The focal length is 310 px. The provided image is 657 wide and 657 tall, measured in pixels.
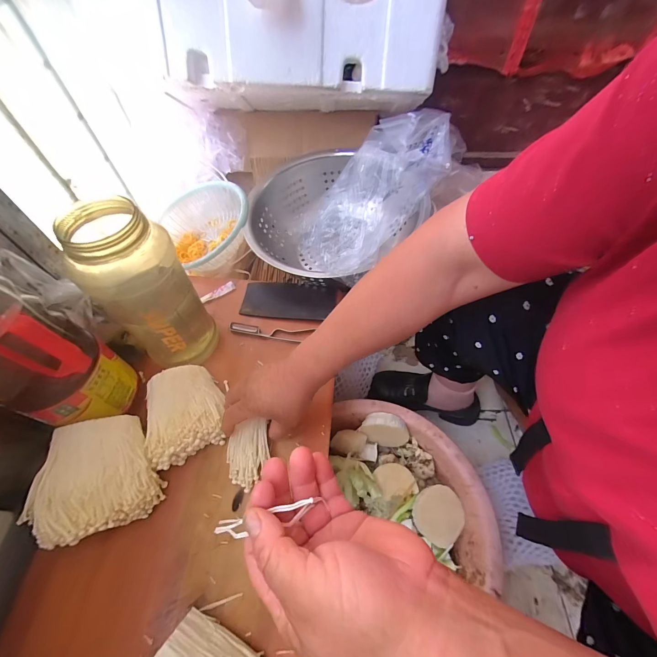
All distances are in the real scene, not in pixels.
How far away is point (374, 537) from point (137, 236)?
34.5 cm

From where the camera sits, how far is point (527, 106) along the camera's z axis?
117.1 centimetres

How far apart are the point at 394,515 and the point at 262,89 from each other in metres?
0.825

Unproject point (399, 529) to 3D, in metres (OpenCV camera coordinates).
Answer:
(0.045, 0.127, 0.195)

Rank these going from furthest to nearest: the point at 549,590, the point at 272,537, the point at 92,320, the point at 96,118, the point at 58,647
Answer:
the point at 96,118 > the point at 549,590 > the point at 92,320 > the point at 58,647 > the point at 272,537

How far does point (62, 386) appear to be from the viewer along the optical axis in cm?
34.8

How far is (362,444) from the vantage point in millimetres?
581

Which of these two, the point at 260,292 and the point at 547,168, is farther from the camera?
the point at 260,292

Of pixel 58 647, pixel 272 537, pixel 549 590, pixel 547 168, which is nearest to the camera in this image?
pixel 272 537

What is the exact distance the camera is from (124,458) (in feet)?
1.233

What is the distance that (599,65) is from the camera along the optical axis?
104.1cm

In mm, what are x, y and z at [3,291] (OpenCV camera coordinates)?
(-300, -34, 284)

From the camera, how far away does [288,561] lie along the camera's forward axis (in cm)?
16.5

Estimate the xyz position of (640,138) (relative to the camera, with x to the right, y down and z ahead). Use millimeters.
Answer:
(157, -96, 155)

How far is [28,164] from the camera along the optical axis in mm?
483

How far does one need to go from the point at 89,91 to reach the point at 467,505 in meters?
1.036

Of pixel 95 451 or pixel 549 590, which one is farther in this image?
pixel 549 590

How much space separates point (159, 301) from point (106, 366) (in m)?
0.114

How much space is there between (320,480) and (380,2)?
2.488 ft

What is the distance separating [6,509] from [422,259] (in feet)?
1.695

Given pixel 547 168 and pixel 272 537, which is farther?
pixel 547 168

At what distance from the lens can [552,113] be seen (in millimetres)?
1222

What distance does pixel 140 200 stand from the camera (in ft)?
2.395
